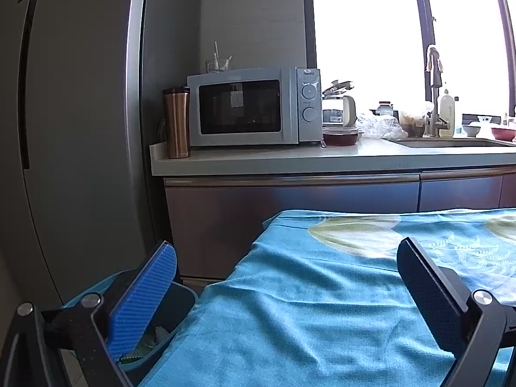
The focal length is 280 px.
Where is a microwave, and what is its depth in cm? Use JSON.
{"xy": [266, 106], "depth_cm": 84.5}
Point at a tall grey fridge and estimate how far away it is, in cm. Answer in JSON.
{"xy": [93, 26], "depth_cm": 54.1}
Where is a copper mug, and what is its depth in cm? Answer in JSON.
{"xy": [175, 124], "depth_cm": 72.2}
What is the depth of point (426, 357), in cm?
16.4
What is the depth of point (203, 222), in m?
0.723
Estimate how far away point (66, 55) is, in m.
0.552
